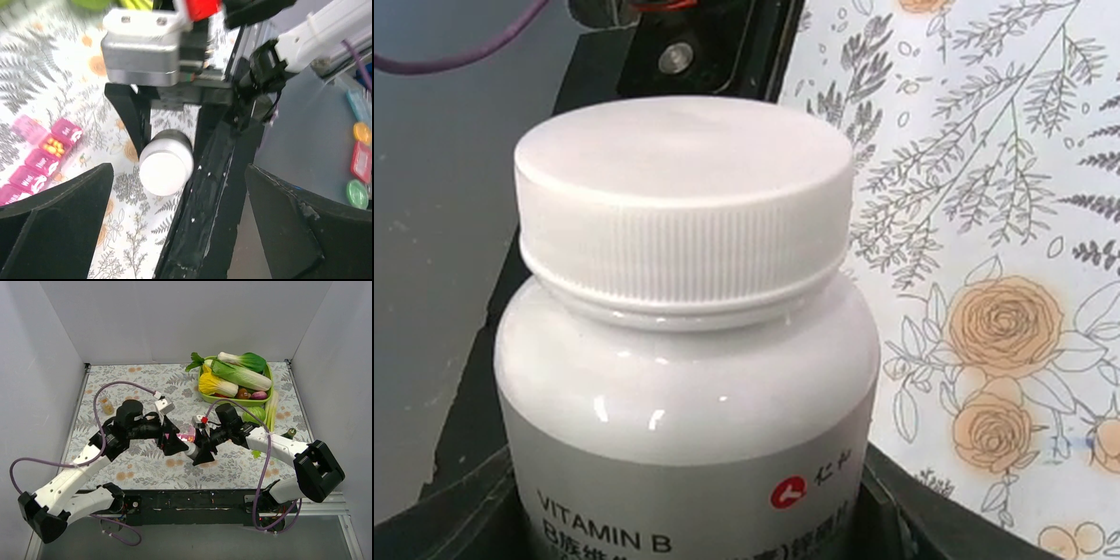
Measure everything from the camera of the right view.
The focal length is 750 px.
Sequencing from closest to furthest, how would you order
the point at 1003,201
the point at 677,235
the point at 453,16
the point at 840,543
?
the point at 677,235, the point at 840,543, the point at 1003,201, the point at 453,16

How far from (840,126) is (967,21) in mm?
72

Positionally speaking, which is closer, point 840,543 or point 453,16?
point 840,543

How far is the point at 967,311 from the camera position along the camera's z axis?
0.938 ft

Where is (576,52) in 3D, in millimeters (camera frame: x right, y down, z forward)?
(-100, -132, 441)

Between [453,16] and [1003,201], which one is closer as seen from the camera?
[1003,201]

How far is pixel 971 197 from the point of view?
307 millimetres

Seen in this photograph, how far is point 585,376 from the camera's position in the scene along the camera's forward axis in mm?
80

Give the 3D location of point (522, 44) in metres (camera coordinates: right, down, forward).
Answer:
(-0.139, -0.145, 0.465)

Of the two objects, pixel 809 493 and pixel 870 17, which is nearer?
pixel 809 493

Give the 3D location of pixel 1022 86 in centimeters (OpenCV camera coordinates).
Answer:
(11.3, -7.9, 32.2)

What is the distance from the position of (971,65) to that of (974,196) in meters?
0.066

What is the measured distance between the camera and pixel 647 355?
0.079m

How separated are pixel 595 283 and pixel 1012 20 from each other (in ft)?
1.032

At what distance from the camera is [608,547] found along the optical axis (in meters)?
0.086

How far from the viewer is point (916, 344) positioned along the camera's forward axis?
287 millimetres

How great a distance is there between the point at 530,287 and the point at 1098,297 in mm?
234

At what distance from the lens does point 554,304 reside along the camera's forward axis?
86 millimetres

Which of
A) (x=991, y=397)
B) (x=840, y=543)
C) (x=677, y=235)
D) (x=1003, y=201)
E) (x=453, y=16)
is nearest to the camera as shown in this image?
(x=677, y=235)

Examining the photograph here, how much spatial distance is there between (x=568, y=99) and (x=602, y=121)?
1.156 ft

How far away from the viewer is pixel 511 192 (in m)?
0.408

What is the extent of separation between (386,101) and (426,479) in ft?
0.915

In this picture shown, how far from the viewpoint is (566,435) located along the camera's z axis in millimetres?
81
